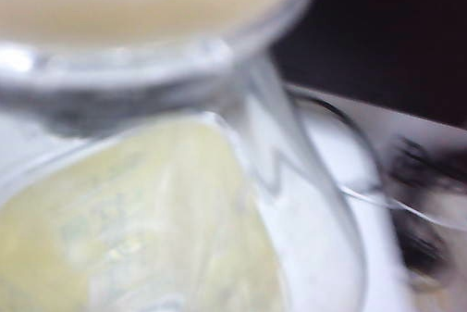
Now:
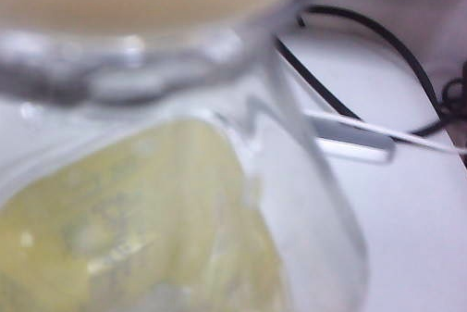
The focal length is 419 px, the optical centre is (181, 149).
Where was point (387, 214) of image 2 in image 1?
[328, 239]
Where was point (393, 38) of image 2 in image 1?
[355, 123]
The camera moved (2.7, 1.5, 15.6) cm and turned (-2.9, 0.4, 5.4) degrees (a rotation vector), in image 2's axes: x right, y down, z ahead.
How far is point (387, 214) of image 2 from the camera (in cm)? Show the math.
Match in image 1: (328, 239)
Lens distortion: small
With the camera's turn undone = (328, 239) rotated by (2.9, -0.4, -5.4) degrees = (330, 203)
Disparity in x = 330 - 387 = -57 px
Pixels from centre = 330 - 181 = 149 px
Depth = (focal length * move right - pixels from centre * move ahead) / disparity = (419 * 2.7 - 149 * 15.6) / (-57) = (1131.3 - 2324.4) / (-57) = -1193.1 / (-57) = 20.9 cm
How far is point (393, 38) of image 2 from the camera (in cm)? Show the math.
Match in image 1: (355, 123)
Lens distortion: small
With the camera's turn undone = (355, 123) rotated by (2.9, -0.4, -5.4) degrees = (348, 86)
Disparity in y = 86 - 38 = 48 px
Pixels from centre = 86 - 149 = -63 px
Depth = (focal length * move down - pixels from centre * move ahead) / disparity = (419 * 1.5 - (-63) * 15.6) / 48 = (628.5 - (-982.8)) / 48 = 1611.3 / 48 = 33.6 cm
